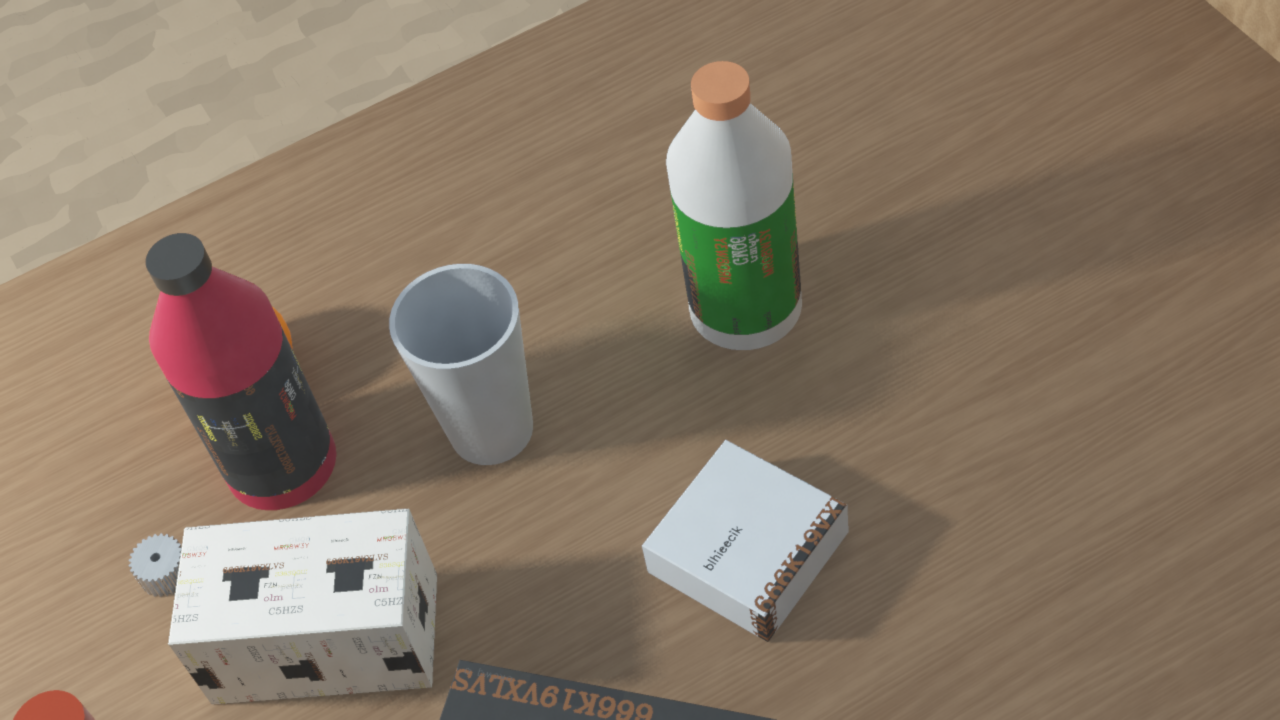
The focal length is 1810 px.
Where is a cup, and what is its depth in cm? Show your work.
Location: (461, 331)
Endpoints: (422, 391), (521, 335)
Span in the image = √((521 - 422)² + (391 - 335)²) = 114 px
Physical span ≈ 6.2 cm
Distance = focal length · physical span / span in the image = 1810 · 6.2 / 114 = 98.4 cm
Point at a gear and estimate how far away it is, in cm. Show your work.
Location: (157, 564)
Endpoints: (150, 594), (158, 536)
Span in the image = √((158 - 150)² + (594 - 536)²) = 59 px
Physical span ≈ 3.2 cm
Distance = focal length · physical span / span in the image = 1810 · 3.2 / 59 = 98.2 cm
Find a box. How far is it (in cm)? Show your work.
Location: (305, 607)
Endpoints: (172, 617), (435, 596)
Span in the image = √((435 - 172)² + (617 - 596)²) = 264 px
Physical span ≈ 13.7 cm
Distance = focal length · physical span / span in the image = 1810 · 13.7 / 264 = 93.9 cm
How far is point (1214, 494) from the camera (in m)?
0.969
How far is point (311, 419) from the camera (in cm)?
100.6
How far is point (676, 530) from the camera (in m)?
0.960
